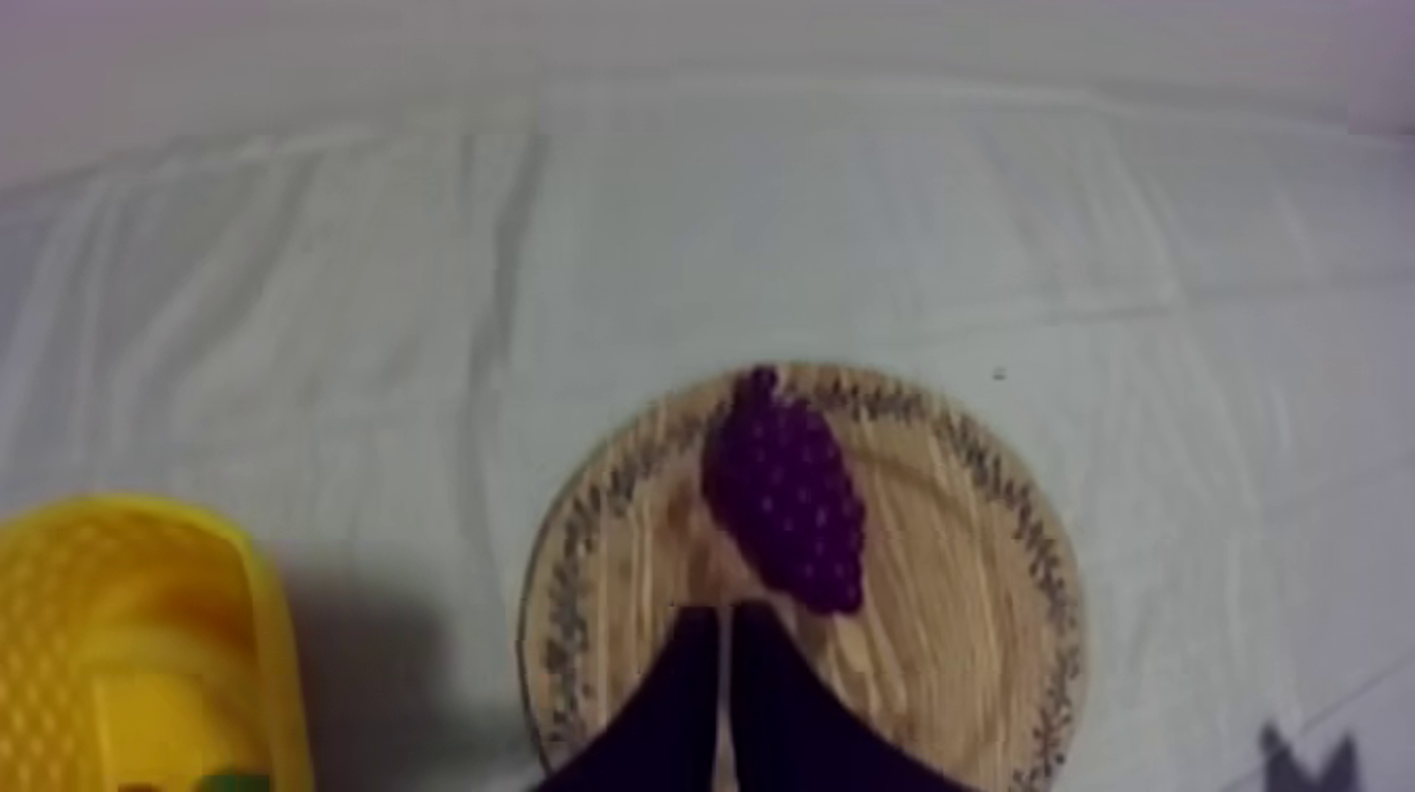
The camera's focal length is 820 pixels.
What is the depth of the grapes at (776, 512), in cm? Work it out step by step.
Physical size ~ 7.8 cm
Edges: (737, 543), (843, 459)
Size in the image = sqrt((843 - 737)**2 + (543 - 459)**2) = 135 px
Depth = focal length * physical size / size in the image = 820 * 7.8 / 135 = 47.4 cm
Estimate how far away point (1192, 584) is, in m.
0.476
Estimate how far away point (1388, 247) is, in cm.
64.4
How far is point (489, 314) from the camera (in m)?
0.509
